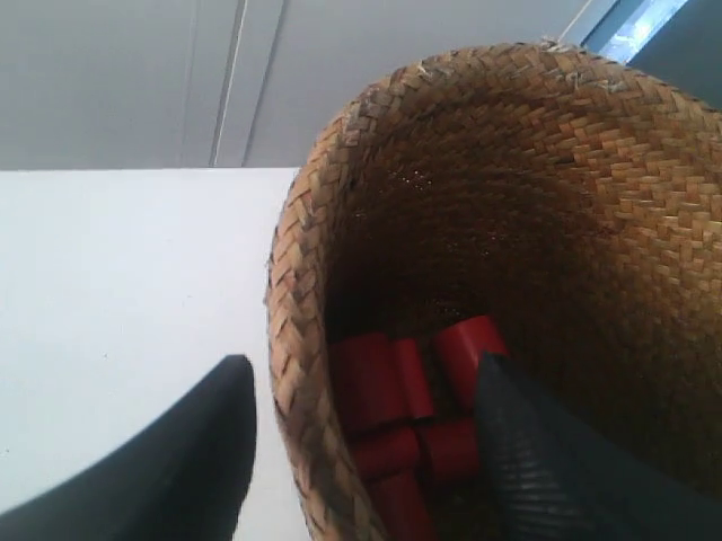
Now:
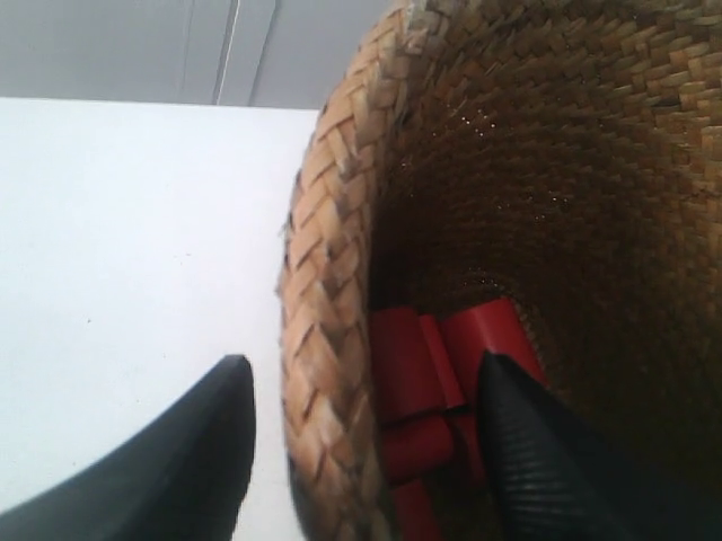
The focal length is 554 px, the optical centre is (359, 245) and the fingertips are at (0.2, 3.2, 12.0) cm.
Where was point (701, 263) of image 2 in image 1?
[614, 286]
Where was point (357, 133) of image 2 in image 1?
[312, 200]
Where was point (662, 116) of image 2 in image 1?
[564, 171]
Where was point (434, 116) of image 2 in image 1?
[378, 179]
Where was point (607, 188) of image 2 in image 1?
[533, 228]
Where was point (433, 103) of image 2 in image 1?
[374, 171]
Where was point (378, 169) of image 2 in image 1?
[329, 221]
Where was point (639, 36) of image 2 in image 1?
[532, 114]
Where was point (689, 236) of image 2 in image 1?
[602, 264]
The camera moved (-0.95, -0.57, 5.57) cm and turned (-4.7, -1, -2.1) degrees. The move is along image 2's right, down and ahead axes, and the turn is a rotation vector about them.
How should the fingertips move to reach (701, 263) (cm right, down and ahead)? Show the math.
Match in image 1: (614, 286)
Lens distortion: small
Without the rotation = (614, 286) rotated by (4.7, 1, 2.1) degrees = (624, 250)
Parallax in x = 624 - 701 = -77 px
Pixels from centre = 624 - 359 = 265 px
Depth = (focal length × move right - pixels from centre × move ahead) / parallax = (554 × (-0.95) - 265 × 5.57) / (-77) = (-526.3 - 1476.05) / (-77) = -2002.35 / (-77) = 26.0 cm
Right of the camera ≈ 15.8 cm
Down from the camera ≈ 0.8 cm
From the fingertips = (right, down, depth) - fingertips = (15.8, 0.8, 26.0) - (0.2, 3.2, 12.0) = (15.6, -2.4, 14.0) cm
Would closing now pinch that exact spot? no
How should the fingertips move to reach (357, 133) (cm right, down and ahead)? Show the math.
Match in image 1: (312, 200)
Lens distortion: small
Without the rotation = (312, 200) rotated by (4.7, 1, 2.1) degrees = (324, 152)
Parallax in x = 324 - 357 = -33 px
Pixels from centre = 324 - 359 = -35 px
Depth = (focal length × move right - pixels from centre × move ahead) / parallax = (554 × (-0.95) - (-35) × 5.57) / (-33) = (-526.3 - (-194.95)) / (-33) = -331.35 / (-33) = 10.0 cm
Right of the camera = (x - centre x) × depth / focal length = (357 - 359) × 10.0 / 554 = 0.0 cm
Down from the camera = (y - centre y) × depth / focal length = (133 - 245) × 10.0 / 554 = -2.0 cm
From the fingertips = (right, down, depth) - fingertips = (0.0, -2.0, 10.0) - (0.2, 3.2, 12.0) = (-0.2, -5.2, -2.0) cm
Would closing now pinch that exact spot? no
